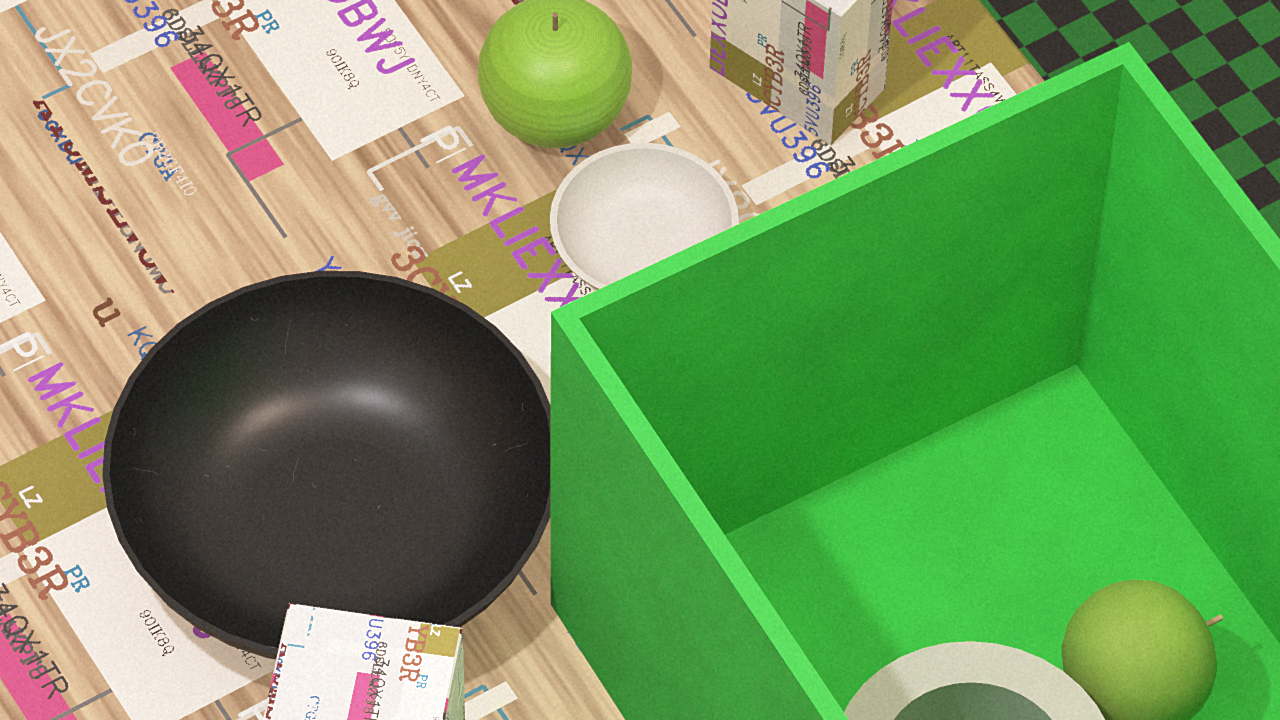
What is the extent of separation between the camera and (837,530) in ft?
7.22

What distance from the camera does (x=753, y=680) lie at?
1965mm

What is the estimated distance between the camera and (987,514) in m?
2.21

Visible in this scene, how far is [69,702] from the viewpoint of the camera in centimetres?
215.6

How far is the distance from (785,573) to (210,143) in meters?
0.33

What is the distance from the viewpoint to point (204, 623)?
2121 millimetres

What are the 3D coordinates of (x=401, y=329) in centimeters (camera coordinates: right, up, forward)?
(-10.0, 1.3, 222.3)

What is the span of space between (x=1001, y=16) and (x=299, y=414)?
118.4 centimetres

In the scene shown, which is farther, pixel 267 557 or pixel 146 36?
pixel 146 36

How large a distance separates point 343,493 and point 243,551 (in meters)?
0.05

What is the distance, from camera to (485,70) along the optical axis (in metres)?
2.28

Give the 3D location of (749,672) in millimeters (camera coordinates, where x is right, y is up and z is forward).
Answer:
(41, -116, 1965)

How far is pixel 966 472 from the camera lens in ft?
7.28

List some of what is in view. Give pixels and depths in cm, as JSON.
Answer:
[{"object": "bowl", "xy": [329, 457], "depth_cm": 221.6}]

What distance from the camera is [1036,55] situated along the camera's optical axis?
330.9 centimetres

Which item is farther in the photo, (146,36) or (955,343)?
(146,36)

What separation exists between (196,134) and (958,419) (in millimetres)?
360
